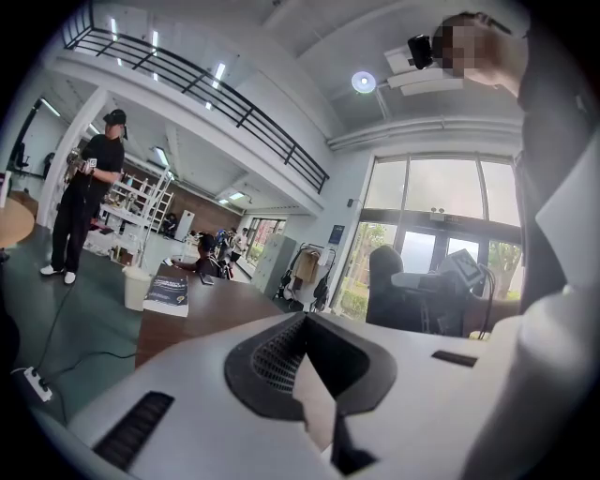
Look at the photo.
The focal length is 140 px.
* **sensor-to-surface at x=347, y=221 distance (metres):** 3.12
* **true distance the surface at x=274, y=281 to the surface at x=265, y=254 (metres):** 0.84
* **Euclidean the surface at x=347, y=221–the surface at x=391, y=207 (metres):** 1.06
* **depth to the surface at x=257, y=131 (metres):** 2.48
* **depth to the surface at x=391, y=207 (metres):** 2.83
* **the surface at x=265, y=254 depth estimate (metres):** 4.03
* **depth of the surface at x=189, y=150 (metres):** 2.63
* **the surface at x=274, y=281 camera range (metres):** 3.66
